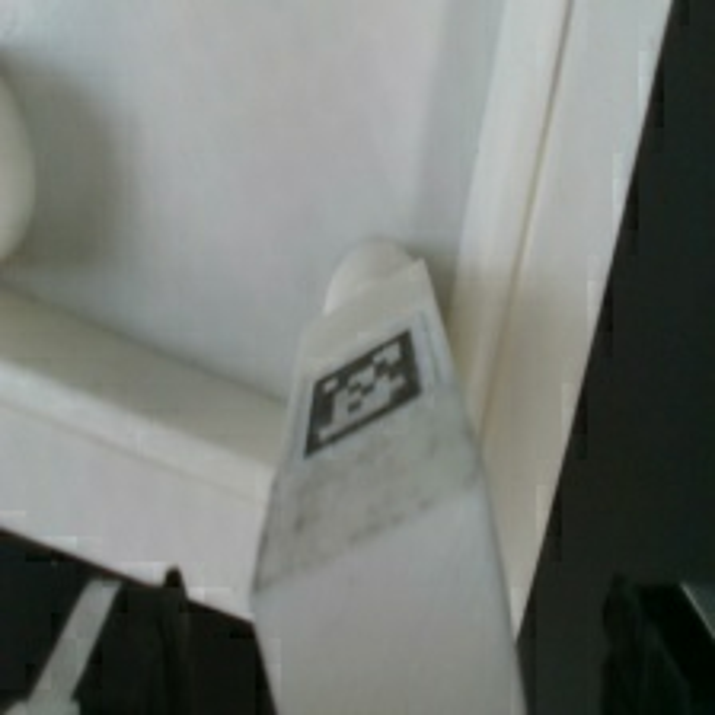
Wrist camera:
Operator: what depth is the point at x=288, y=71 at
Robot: It's roughly 13.5 cm from the lens.
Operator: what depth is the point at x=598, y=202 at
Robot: It's roughly 11.8 cm from the lens.
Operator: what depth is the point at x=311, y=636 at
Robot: It's roughly 6.6 cm from the lens.
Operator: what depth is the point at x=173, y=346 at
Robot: It's roughly 14.9 cm from the lens.
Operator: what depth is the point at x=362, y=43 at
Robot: It's roughly 13.4 cm from the lens.
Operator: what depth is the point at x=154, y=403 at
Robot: It's roughly 13.2 cm from the lens.
